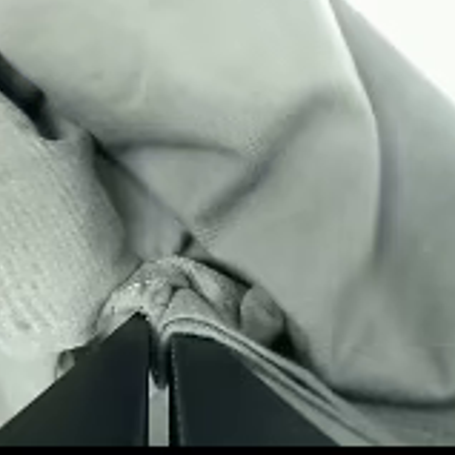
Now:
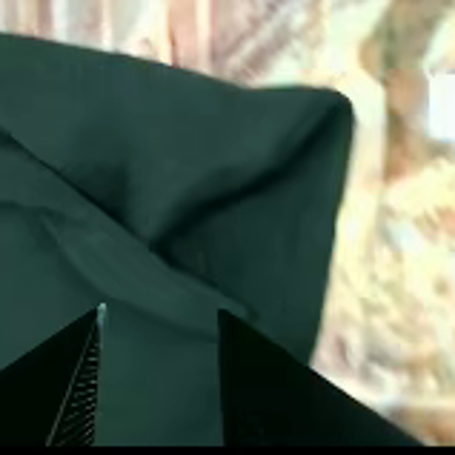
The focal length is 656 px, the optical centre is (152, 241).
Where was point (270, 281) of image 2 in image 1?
out of view
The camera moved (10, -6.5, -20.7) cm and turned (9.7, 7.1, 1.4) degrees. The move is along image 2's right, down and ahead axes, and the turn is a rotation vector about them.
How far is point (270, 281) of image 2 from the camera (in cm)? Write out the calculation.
Same point in image 1: out of view, so can't triangulate
Depth: about 30.7 cm
